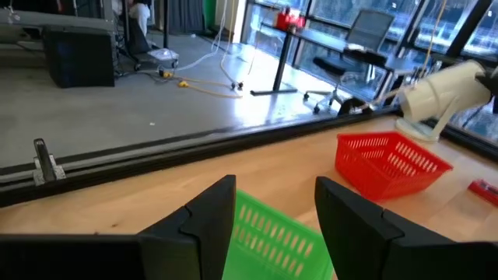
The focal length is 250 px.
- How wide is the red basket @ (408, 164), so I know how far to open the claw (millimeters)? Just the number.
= 170
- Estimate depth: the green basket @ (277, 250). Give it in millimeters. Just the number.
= 241
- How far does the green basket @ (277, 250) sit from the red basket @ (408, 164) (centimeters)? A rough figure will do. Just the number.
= 33
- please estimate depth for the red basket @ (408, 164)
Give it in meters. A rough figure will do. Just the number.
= 0.44
